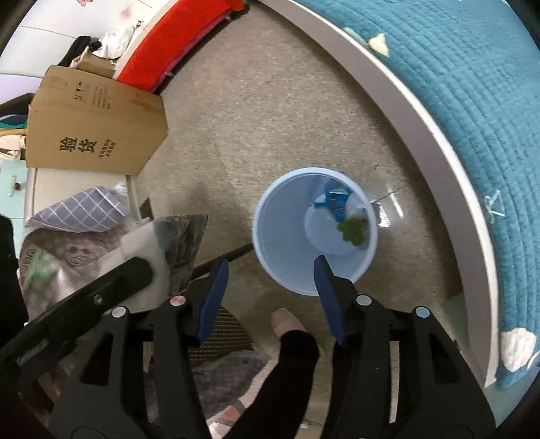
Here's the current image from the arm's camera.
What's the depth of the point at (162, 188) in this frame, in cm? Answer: 102.5 centimeters
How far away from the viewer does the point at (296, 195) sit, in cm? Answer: 50.6 centimeters
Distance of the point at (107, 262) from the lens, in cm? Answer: 9.5 centimeters
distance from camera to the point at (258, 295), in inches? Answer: 29.0 inches
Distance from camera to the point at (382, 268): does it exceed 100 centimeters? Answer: No
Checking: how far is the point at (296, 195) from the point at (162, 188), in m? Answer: 0.841 meters
